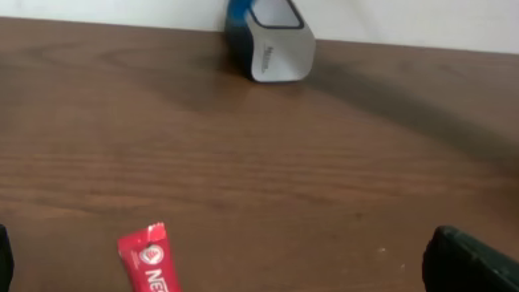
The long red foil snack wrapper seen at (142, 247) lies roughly 8.2 in from the fingertips.
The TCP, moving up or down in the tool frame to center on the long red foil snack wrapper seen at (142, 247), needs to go 5.7 in down.
